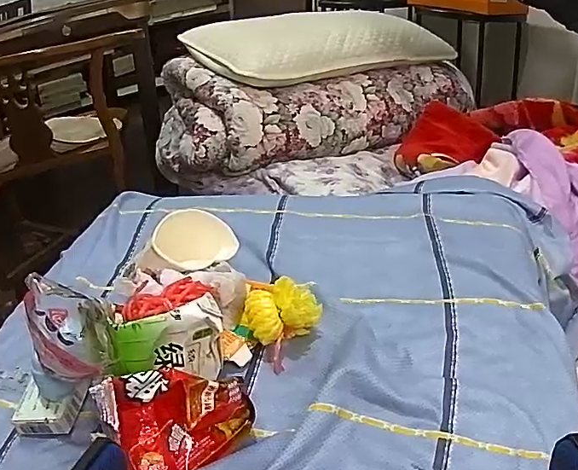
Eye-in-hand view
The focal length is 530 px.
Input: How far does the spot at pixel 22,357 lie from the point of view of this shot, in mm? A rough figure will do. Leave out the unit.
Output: 402
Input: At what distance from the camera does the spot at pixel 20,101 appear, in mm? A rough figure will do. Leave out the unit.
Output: 1067
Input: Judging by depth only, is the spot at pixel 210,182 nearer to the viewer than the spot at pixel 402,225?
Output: No
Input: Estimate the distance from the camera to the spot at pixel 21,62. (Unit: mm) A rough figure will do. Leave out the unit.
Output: 981
